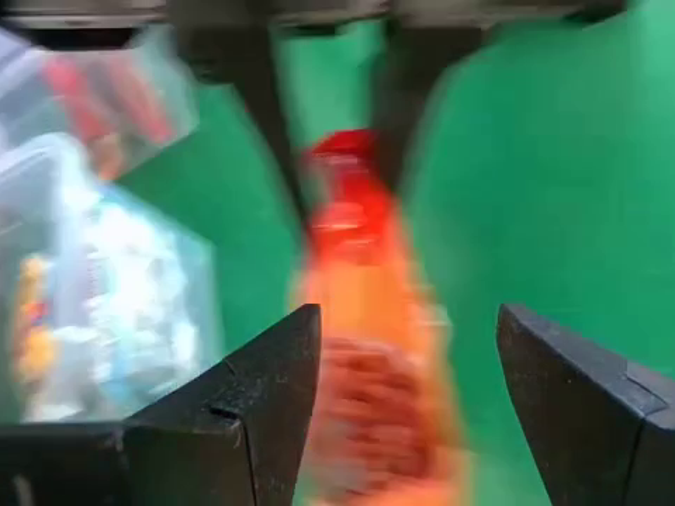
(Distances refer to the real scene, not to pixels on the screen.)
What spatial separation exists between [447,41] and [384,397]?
0.098 m

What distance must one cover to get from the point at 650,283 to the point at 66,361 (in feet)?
1.044

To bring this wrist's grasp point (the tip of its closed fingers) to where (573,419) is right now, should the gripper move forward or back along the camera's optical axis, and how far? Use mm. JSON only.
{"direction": "back", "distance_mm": 35}

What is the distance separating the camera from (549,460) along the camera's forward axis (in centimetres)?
8.2

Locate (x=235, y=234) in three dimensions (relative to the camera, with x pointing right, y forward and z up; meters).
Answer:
(-0.087, 0.406, 0.016)

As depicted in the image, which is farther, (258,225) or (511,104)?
(258,225)

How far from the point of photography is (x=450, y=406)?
281mm

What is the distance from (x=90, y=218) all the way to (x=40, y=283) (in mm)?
122

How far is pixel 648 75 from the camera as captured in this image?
287 mm

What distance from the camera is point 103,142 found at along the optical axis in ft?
1.544

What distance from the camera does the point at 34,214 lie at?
36.2 centimetres

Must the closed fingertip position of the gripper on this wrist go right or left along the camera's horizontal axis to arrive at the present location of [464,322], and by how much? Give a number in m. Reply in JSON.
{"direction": "right", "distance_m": 0.063}

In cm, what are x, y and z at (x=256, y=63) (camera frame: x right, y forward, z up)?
(-2.1, 12.1, 4.9)

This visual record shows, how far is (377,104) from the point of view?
0.145m

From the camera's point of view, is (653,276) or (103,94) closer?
(653,276)

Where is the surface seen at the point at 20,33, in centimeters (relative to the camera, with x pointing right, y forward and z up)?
(-8.9, 13.6, 6.2)

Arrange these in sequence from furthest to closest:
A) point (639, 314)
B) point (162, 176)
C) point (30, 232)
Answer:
point (162, 176), point (30, 232), point (639, 314)

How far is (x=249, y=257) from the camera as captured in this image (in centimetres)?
39.0

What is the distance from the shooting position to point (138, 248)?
0.329 metres

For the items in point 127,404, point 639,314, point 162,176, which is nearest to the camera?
point 639,314

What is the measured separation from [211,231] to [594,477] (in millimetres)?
387

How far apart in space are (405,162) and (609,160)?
0.699 ft

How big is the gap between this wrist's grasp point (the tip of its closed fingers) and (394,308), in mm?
22

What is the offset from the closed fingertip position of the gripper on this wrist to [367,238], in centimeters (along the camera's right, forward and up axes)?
(-1.1, 2.9, 2.3)

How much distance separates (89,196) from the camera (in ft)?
0.956

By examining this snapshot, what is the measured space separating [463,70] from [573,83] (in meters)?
0.084

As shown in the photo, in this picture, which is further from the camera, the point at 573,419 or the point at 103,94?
the point at 103,94
